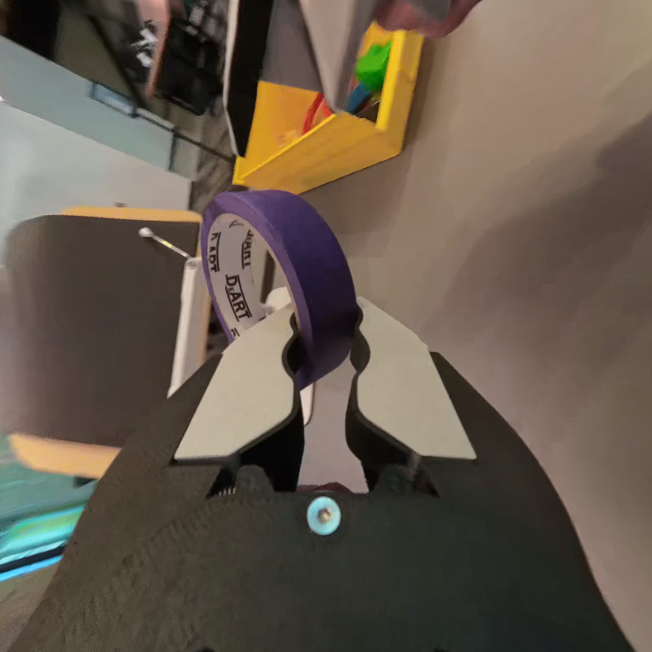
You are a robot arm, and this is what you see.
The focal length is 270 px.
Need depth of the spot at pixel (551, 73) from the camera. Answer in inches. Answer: Its depth is about 8.5 inches.
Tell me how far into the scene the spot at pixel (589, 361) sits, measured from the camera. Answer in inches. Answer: Somewhere near 7.2 inches.
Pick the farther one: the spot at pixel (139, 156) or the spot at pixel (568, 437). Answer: the spot at pixel (139, 156)
